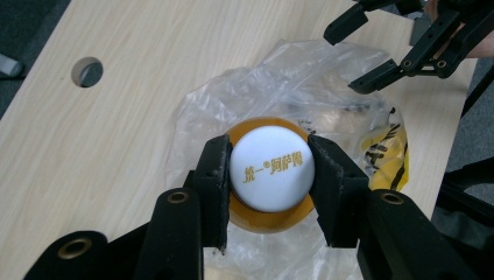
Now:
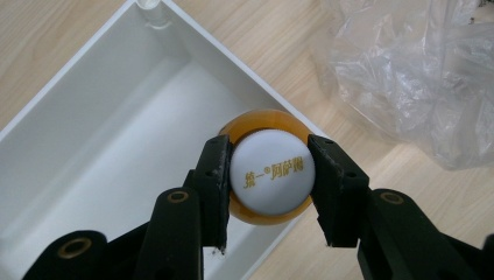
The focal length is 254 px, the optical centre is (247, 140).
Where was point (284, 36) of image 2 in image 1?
hidden
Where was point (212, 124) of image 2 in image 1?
out of view
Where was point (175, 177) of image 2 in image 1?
out of view
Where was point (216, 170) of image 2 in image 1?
on the gripper
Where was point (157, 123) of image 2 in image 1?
out of view
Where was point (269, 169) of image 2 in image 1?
moved
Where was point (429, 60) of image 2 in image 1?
hidden
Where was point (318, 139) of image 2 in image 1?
on the gripper
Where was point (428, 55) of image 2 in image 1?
hidden
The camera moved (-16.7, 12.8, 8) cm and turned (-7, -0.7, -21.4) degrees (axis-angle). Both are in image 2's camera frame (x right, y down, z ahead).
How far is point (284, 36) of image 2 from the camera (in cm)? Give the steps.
Same point in image 1: hidden, so can't triangulate
Estimated depth: about 26.1 cm
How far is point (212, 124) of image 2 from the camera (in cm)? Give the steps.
Same point in image 1: out of view, so can't triangulate
Estimated depth: about 25.5 cm
